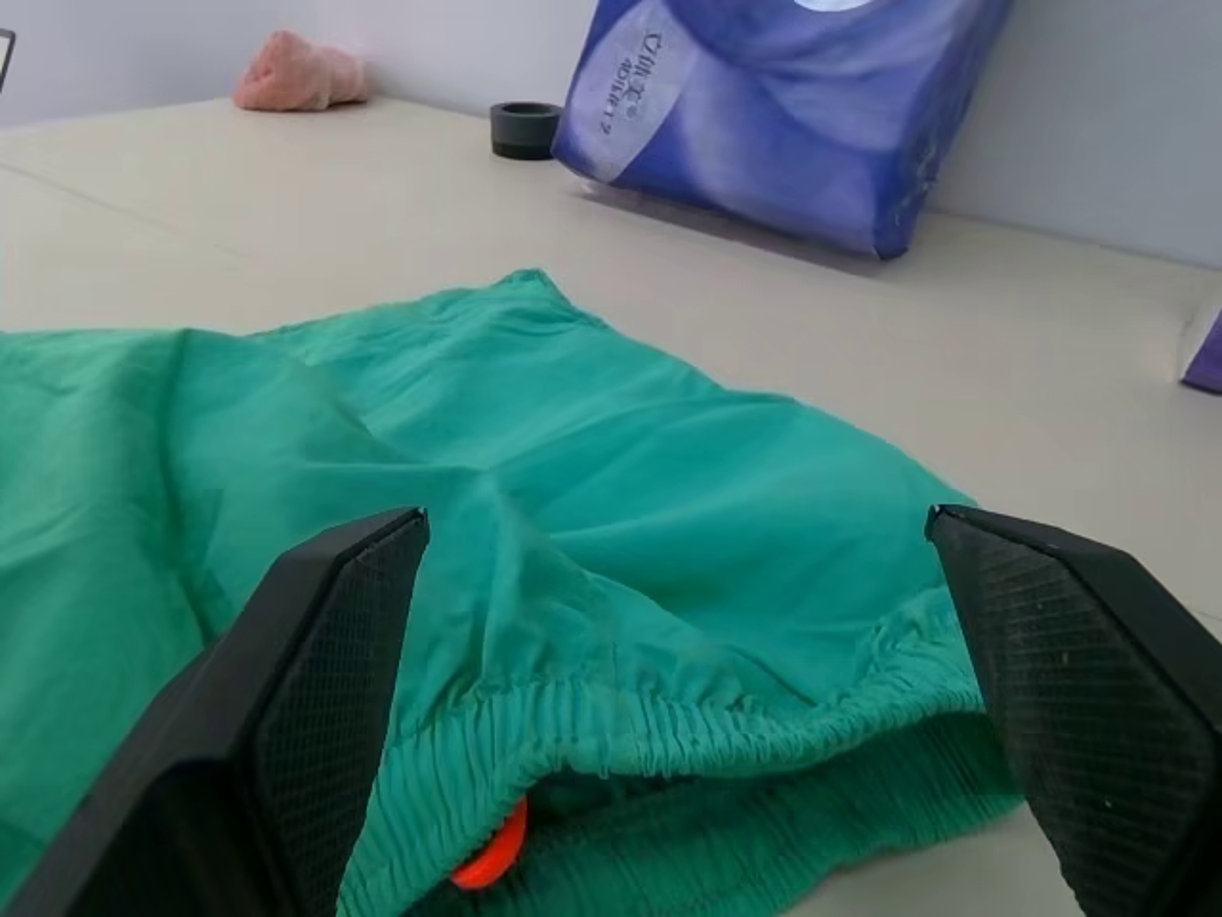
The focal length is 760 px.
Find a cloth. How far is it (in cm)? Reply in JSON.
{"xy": [294, 75], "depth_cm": 70.9}
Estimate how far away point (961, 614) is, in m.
0.096
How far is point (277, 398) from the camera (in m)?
0.201
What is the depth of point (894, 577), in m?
0.201
